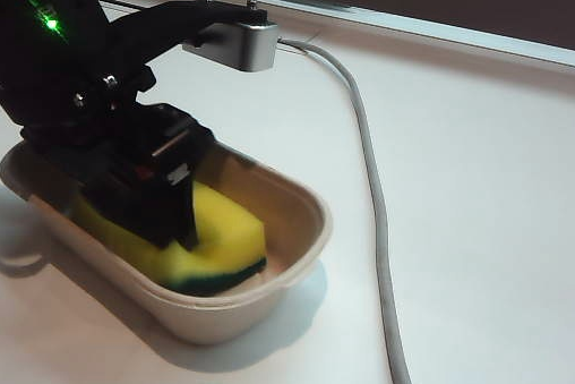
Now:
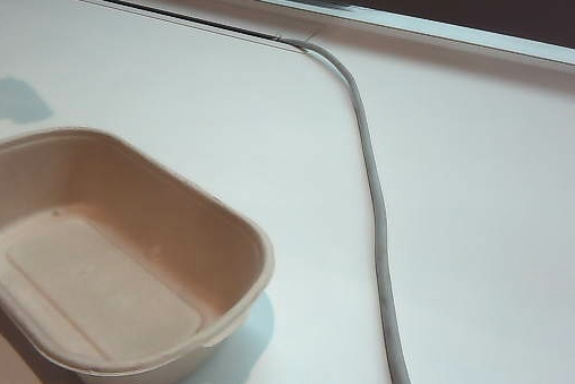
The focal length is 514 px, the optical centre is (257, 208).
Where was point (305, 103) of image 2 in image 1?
[305, 104]
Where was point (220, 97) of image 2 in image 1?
[220, 99]
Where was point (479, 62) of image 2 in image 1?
[478, 63]
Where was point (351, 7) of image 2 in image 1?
[350, 8]
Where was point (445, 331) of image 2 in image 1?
[445, 331]
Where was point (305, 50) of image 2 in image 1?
[305, 51]
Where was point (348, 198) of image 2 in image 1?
[348, 199]
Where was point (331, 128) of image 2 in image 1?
[331, 129]
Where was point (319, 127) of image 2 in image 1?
[320, 128]
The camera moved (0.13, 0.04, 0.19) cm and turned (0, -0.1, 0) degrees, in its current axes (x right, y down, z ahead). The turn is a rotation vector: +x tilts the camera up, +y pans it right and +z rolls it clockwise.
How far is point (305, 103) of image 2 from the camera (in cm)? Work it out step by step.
Match in image 1: (305, 104)
Lens distortion: small
With the camera's turn undone = (305, 104) rotated by (0, 0.1, 0) degrees = (306, 104)
Parallax in x = 306 - 305 = 1 px, too small to triangulate
Depth by eye ≈ 48.9 cm
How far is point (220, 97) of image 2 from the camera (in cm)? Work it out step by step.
Match in image 1: (220, 99)
Lens distortion: small
With the camera's turn undone = (220, 99) rotated by (0, 0.1, 0) degrees = (221, 99)
Parallax in y = 99 - 97 = 2 px, too small to triangulate
Depth by eye ≈ 48.6 cm
